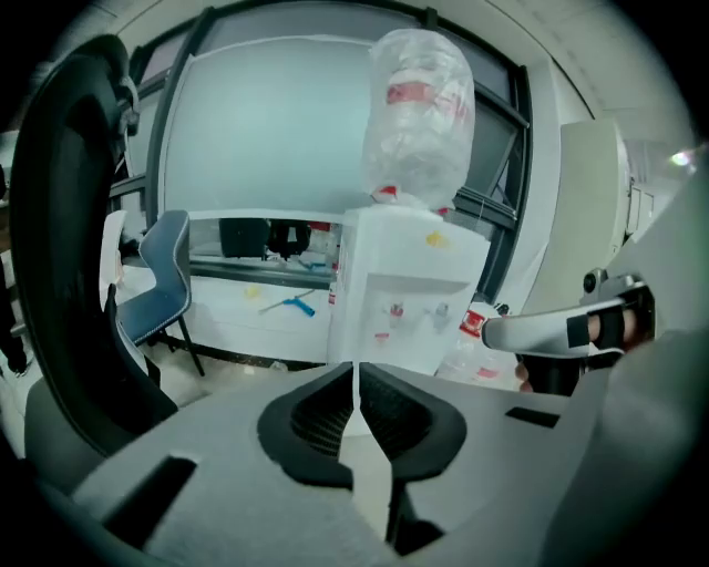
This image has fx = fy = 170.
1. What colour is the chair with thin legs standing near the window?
The chair is blue.
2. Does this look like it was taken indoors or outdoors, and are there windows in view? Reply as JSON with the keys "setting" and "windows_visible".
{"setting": "indoors", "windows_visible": true}
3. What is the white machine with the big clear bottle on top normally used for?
It is normally used for dispensing drinking water.
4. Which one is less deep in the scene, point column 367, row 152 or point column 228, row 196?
I'd say point column 367, row 152.
